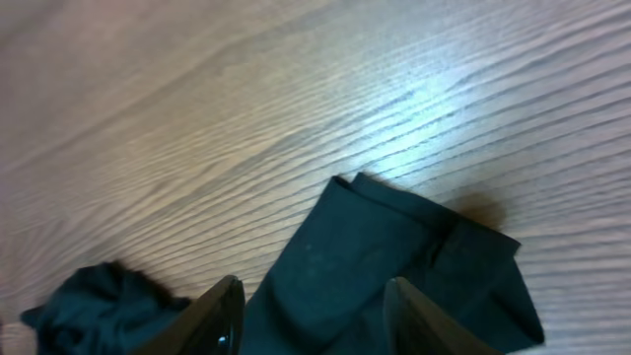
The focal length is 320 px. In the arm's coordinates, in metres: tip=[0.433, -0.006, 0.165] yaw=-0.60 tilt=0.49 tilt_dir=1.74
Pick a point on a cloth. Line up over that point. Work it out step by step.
Cloth: at (376, 236)
Where the gripper would land: (386, 206)
Offset right in the image ≈ -0.007 m
Offset up in the image ≈ -0.024 m
Image right, in the arm's axes = (cos(yaw), sin(yaw)) = (cos(-0.60), sin(-0.60)) = (0.825, -0.565)
Image up, in the arm's axes = (-sin(yaw), cos(yaw)) = (0.565, 0.825)
Move = offset right · image right + offset up · image up = -0.007 · (0.825, -0.565) + (-0.024) · (0.565, 0.825) = (-0.019, -0.016) m
New position = tip + move = (0.433, -0.006) + (-0.019, -0.016) = (0.414, -0.022) m
Length of the move = √((-0.019)² + (-0.016)²) = 0.025 m
Already lined up (within 0.02 m)? 0.025 ≥ 0.02, so no
